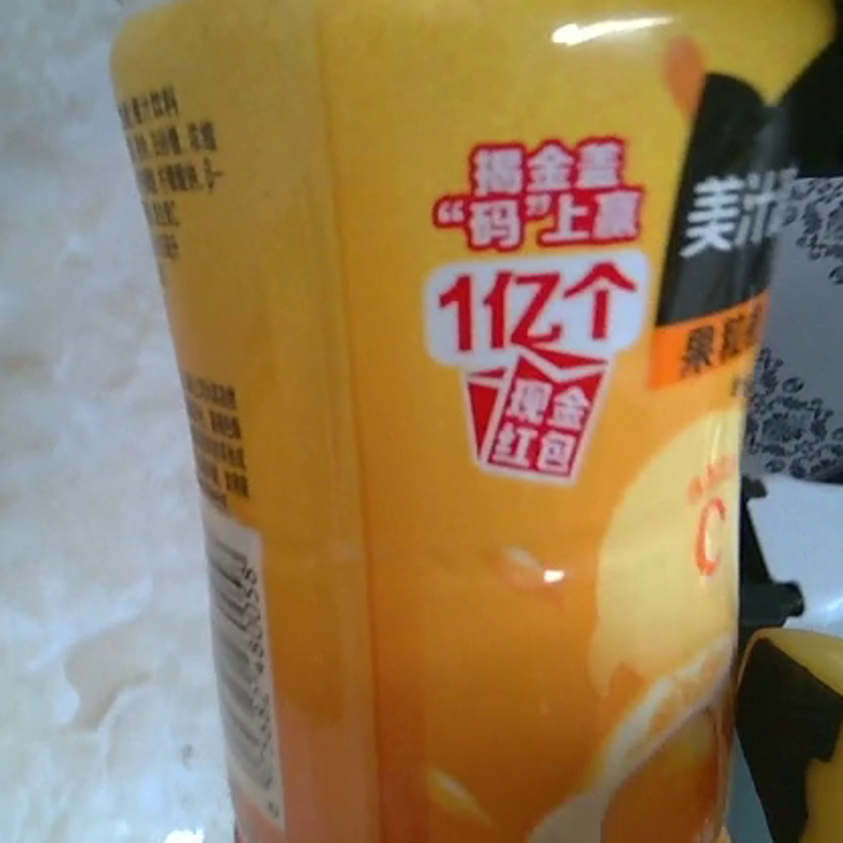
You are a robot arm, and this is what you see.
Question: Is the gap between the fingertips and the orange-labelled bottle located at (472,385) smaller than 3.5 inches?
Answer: yes

